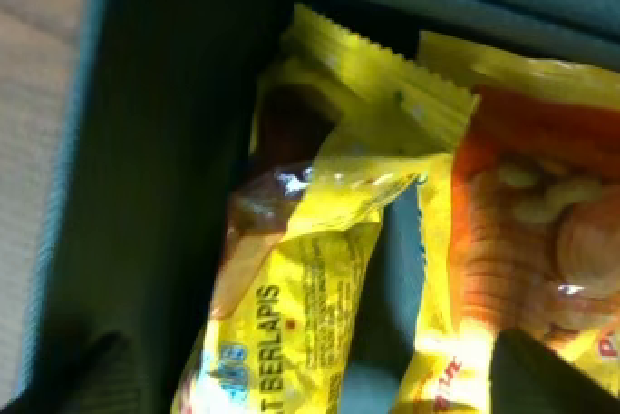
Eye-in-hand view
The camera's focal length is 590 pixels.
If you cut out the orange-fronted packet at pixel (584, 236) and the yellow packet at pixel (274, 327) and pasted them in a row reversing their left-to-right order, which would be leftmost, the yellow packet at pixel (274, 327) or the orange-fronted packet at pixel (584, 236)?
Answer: the orange-fronted packet
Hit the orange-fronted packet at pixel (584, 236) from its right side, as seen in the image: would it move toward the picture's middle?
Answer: yes
